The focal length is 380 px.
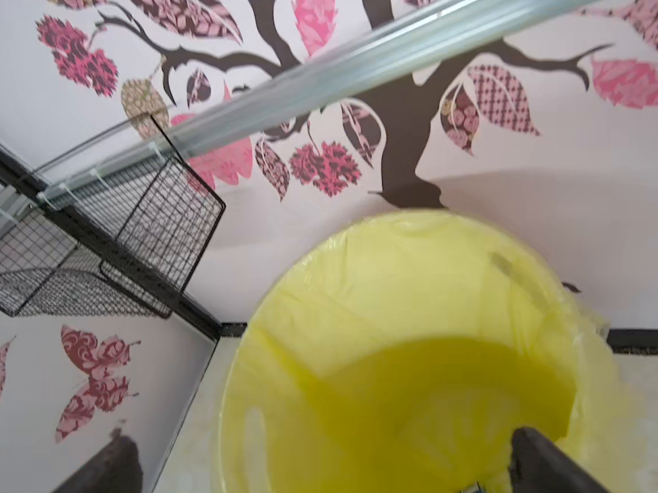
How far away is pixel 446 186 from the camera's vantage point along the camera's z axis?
0.419m

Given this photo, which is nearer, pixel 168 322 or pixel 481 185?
pixel 481 185

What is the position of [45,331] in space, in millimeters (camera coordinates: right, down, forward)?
(-466, 129, 622)

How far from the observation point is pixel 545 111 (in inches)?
12.83

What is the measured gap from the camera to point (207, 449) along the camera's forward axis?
67.5cm

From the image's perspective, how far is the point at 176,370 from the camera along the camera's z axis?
813mm

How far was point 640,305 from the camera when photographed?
0.459m

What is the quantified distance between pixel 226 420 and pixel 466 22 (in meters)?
0.324

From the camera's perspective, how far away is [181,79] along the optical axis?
0.391 m

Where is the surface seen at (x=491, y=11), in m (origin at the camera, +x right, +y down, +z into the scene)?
(0.105, -0.143, 0.243)

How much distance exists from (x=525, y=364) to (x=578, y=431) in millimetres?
224

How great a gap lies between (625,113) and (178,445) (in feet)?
2.618

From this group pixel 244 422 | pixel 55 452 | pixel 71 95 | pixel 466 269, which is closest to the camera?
pixel 244 422

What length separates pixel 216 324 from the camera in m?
0.884

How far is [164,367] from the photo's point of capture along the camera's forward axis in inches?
31.09

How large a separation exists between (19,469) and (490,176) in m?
0.770

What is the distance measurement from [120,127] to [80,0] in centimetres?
14.2

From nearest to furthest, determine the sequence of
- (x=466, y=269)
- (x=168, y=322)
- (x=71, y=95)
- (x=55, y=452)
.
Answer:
1. (x=466, y=269)
2. (x=71, y=95)
3. (x=55, y=452)
4. (x=168, y=322)

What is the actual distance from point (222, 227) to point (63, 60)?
0.276 meters

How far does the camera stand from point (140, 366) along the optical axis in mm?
748

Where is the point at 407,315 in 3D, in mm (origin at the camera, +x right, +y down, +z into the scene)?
(87, 72, 432)

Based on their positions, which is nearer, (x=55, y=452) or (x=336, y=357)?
(x=336, y=357)

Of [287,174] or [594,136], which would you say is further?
[287,174]
